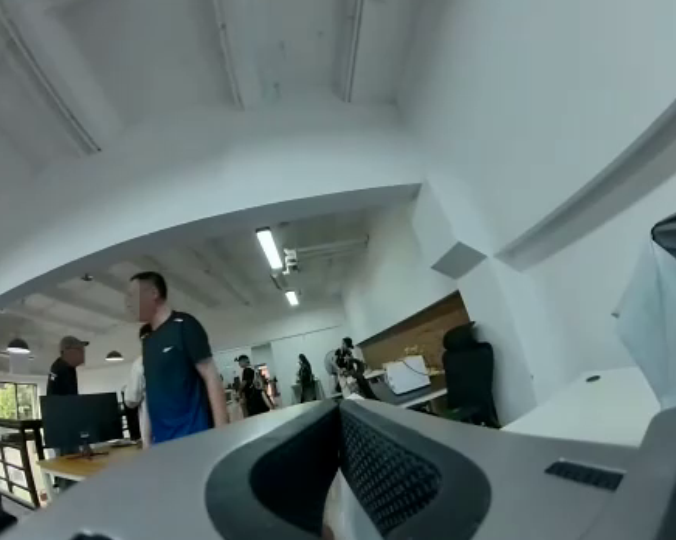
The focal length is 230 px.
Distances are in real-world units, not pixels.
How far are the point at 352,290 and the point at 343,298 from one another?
1.000m

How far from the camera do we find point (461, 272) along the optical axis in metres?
1.512

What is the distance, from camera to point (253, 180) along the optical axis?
1.454 metres

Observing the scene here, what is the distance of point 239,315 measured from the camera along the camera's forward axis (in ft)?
18.912

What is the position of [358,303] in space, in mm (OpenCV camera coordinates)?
(457, 723, 5020)

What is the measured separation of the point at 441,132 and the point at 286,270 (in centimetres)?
309.1

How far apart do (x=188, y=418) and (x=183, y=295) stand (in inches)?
192.26

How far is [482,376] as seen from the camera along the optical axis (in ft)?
3.935

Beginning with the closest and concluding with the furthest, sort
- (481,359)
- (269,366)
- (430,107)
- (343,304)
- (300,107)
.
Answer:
(481,359), (430,107), (300,107), (269,366), (343,304)

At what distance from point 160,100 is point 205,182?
108.7 centimetres

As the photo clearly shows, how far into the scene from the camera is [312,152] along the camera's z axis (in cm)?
158.0

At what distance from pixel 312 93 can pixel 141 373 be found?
2.559 meters

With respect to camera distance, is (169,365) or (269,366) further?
(269,366)

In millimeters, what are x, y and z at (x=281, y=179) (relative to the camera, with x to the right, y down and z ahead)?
(-369, -601, 1474)

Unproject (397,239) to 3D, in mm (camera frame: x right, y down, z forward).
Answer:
(688, -353, 2656)

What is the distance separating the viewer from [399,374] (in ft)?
5.615

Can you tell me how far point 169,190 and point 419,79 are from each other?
6.501ft

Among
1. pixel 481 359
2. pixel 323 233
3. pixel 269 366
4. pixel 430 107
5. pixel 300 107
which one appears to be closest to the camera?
pixel 481 359

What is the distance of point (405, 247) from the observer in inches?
98.55

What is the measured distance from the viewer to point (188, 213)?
1.330m

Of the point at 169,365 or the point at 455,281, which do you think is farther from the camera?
the point at 455,281

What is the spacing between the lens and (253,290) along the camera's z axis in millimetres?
5534

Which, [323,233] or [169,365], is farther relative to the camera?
[323,233]
